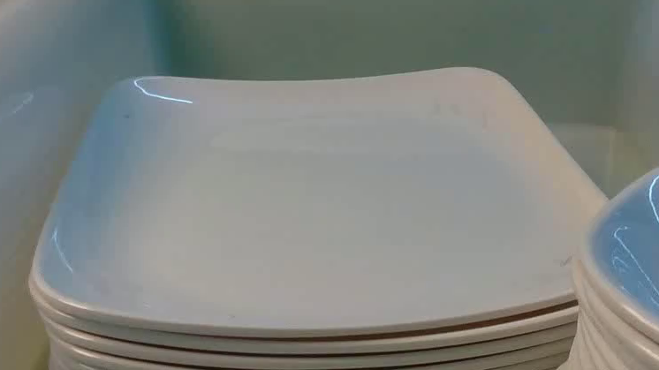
Input: What is the depth value of point (503,60), in centimeters?
Output: approximately 55.3 cm
Input: What's the distance from my viewpoint to point (545,162), in centimeters?
Output: approximately 38.6 cm
Input: Given point (274,86) and point (165,252), return the one farther from the camera.
Output: point (274,86)
Input: Relative to the camera, is point (571,133) nearer than point (449,298)?
Output: no
Input: What is the depth value of point (531,305), in centimeters?
Output: approximately 28.4 cm
Input: Find the distance between point (545,162) and point (571,133). (in centimeters)
Output: approximately 19.2 cm
Input: How far is point (274,86) from point (503,60), in centimeters?
Output: approximately 16.6 cm
